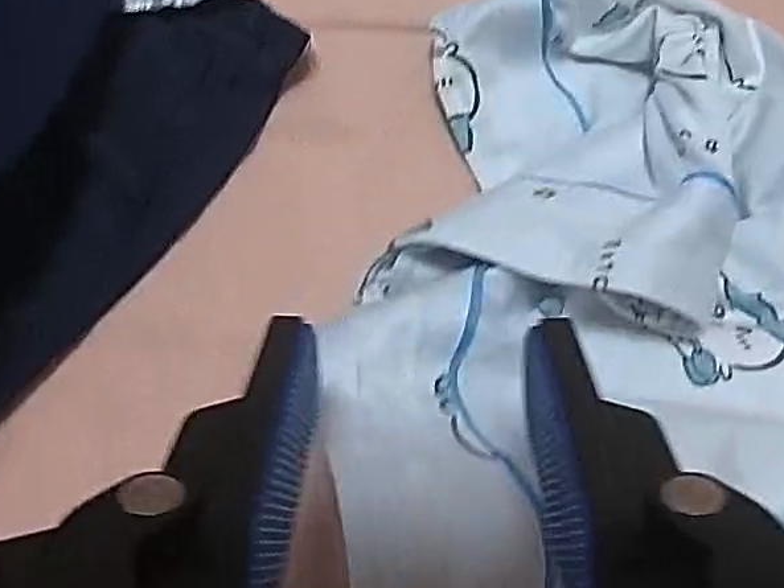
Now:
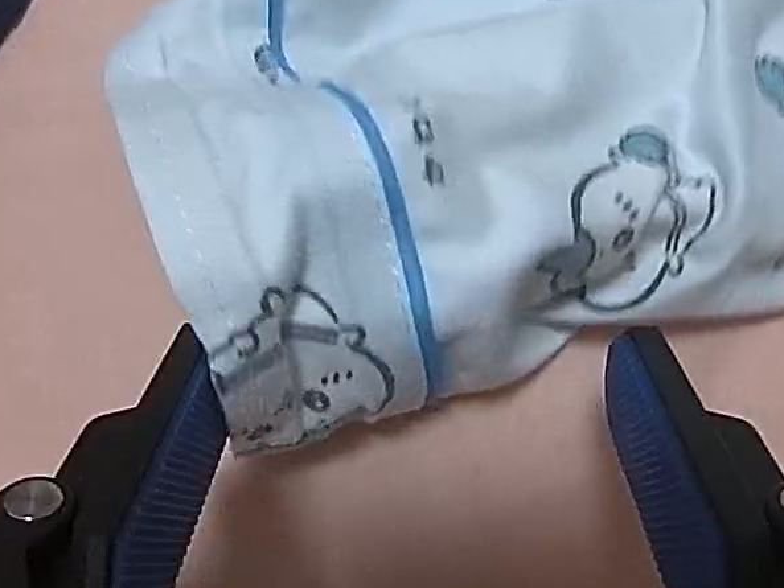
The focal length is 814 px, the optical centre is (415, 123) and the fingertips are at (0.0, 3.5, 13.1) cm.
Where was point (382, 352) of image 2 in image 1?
out of view
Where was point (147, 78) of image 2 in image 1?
[343, 397]
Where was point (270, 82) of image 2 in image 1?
[452, 431]
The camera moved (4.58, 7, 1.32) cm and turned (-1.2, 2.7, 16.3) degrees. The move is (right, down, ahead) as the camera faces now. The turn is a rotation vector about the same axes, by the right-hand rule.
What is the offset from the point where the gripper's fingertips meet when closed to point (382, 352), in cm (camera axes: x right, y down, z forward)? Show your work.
Match in image 1: out of view, so can't triangulate
Estimated depth ≈ 13.9 cm
Right of the camera = (x - centre x) · depth / focal length = (382 - 415) · 13.9 / 814 = -0.6 cm
Down from the camera = (y - centre y) · depth / focal length = (352 - 123) · 13.9 / 814 = 3.9 cm
Offset = (right, down, depth) - fingertips = (-0.6, 3.9, 13.9) - (0.0, 3.5, 13.1) = (-0.6, 0.4, 0.8) cm
Between the fingers? maybe
